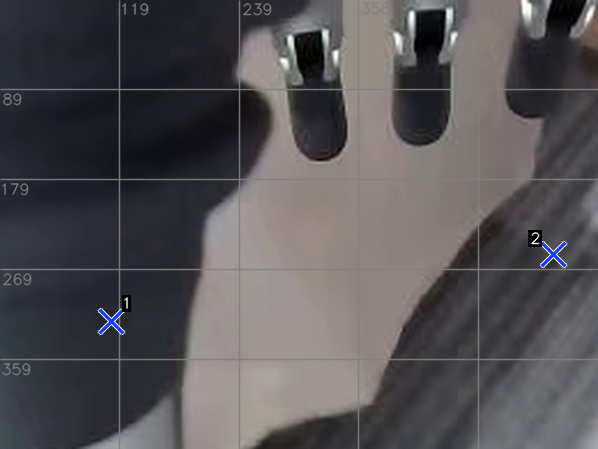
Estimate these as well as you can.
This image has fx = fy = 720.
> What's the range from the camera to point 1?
76 mm
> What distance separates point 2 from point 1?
864 mm
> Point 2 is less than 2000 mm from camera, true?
yep
